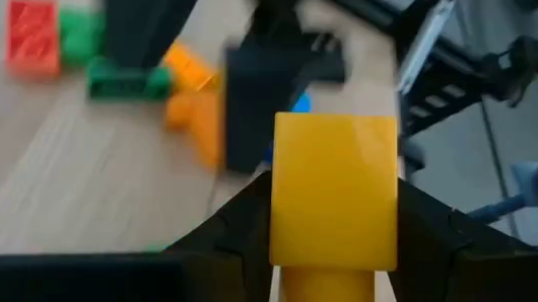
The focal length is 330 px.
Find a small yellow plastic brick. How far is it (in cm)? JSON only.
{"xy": [333, 189], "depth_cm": 8.1}
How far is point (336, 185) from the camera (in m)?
0.082
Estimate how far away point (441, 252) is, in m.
0.062
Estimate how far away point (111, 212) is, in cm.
24.6
